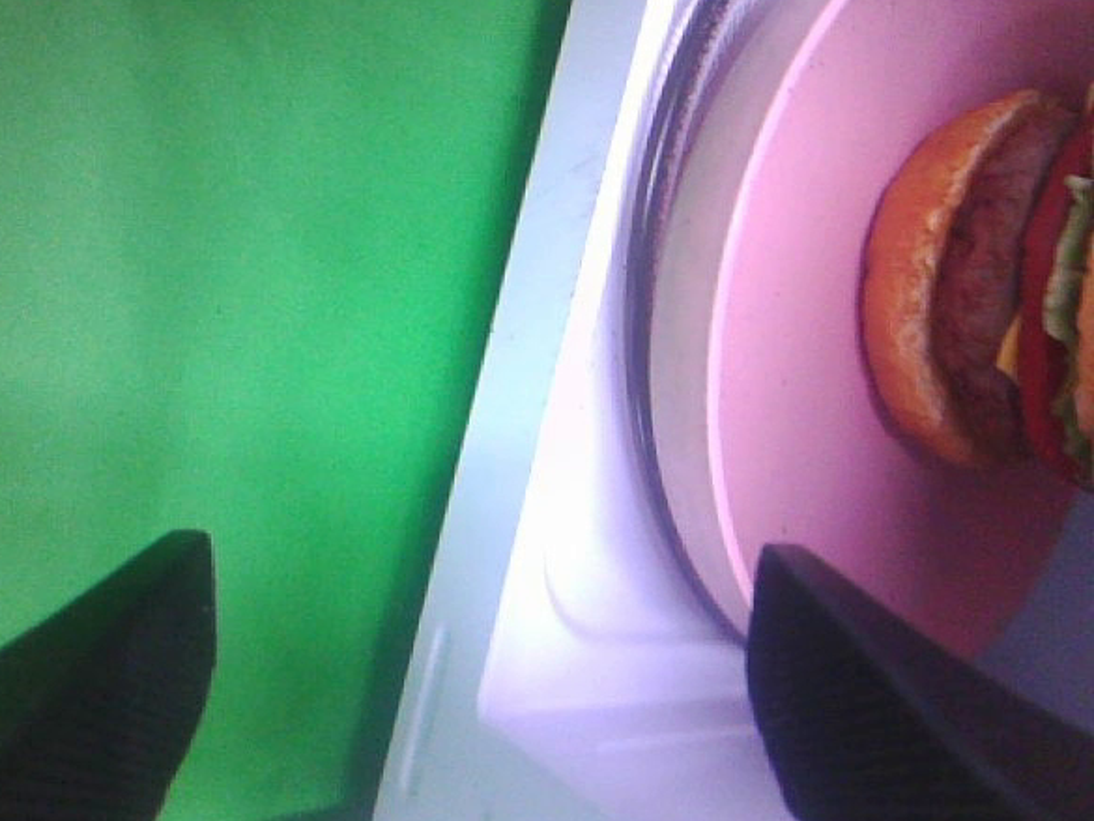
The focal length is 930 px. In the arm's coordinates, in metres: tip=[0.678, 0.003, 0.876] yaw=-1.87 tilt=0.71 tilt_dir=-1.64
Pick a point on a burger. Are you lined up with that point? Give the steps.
Burger: pixel (975, 281)
Spot straight below the gripper: (186, 434)
Offset right in the image: about 0.159 m
Offset up in the image: about 0.028 m
Image right, in the arm's axes = (cos(yaw), sin(yaw)) = (cos(-1.87), sin(-1.87)) = (-0.295, -0.956)
Image up, in the arm's axes = (-sin(yaw), cos(yaw)) = (0.956, -0.295)
Move = offset right * image right + offset up * image up = 0.159 * (-0.295, -0.956) + 0.028 * (0.956, -0.295) = (-0.020, -0.160) m
Target = tip + move = (0.678, 0.003) + (-0.020, -0.160) = (0.658, -0.157) m
Length of the move = sqrt((-0.020)^2 + (-0.160)^2) = 0.161 m
Lined up (within 0.02 m)? 0.161 >= 0.02, so no
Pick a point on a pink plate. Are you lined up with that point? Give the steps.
Pink plate: pixel (892, 38)
Spot straight below the gripper: (186, 434)
Offset right in the image: about 0.166 m
Offset up in the image: about 0.087 m
Image right, in the arm's axes = (cos(yaw), sin(yaw)) = (cos(-1.87), sin(-1.87)) = (-0.295, -0.956)
Image up, in the arm's axes = (-sin(yaw), cos(yaw)) = (0.956, -0.295)
Move = offset right * image right + offset up * image up = 0.166 * (-0.295, -0.956) + 0.087 * (0.956, -0.295) = (0.034, -0.184) m
Target = tip + move = (0.678, 0.003) + (0.034, -0.184) = (0.712, -0.181) m
Length of the move = sqrt(0.034^2 + (-0.184)^2) = 0.187 m
Lined up (within 0.02 m)? 0.187 >= 0.02, so no
